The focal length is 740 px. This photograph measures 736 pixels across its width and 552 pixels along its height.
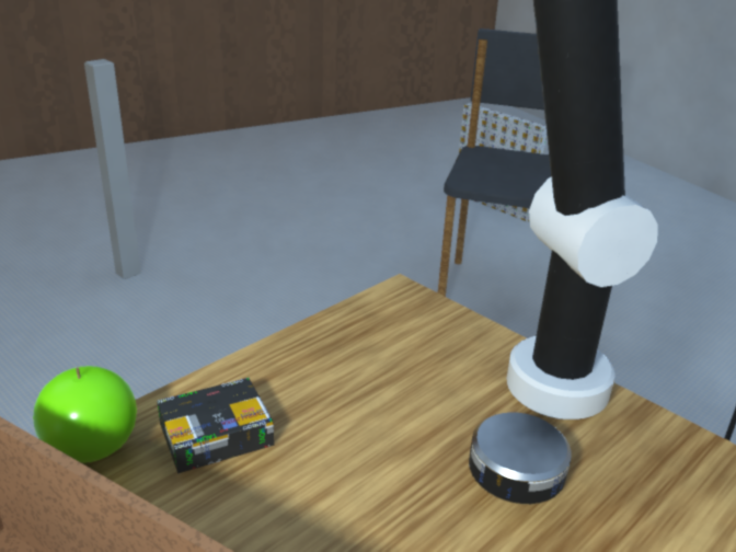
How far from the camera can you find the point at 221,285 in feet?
8.431

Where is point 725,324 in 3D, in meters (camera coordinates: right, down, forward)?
(1.199, 0.164, 2.473)

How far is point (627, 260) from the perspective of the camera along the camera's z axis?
64.2 cm

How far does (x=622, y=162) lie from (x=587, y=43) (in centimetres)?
11.8

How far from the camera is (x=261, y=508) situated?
60.5cm

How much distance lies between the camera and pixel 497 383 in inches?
30.01

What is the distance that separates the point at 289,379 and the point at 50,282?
6.754 feet

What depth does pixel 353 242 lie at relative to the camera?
289.2 centimetres

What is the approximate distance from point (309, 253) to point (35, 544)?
226.3cm

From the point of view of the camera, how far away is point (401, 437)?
0.686 meters

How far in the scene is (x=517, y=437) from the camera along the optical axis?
641 mm

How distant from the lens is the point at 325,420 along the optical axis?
703 millimetres

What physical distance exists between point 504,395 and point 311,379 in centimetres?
19.7

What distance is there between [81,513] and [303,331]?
0.375 m

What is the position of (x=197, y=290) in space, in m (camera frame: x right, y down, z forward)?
(-0.585, 0.051, 2.532)

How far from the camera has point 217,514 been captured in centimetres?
59.9

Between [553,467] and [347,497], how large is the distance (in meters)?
0.173

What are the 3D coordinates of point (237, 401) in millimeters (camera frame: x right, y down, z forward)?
(-120, 115, 676)
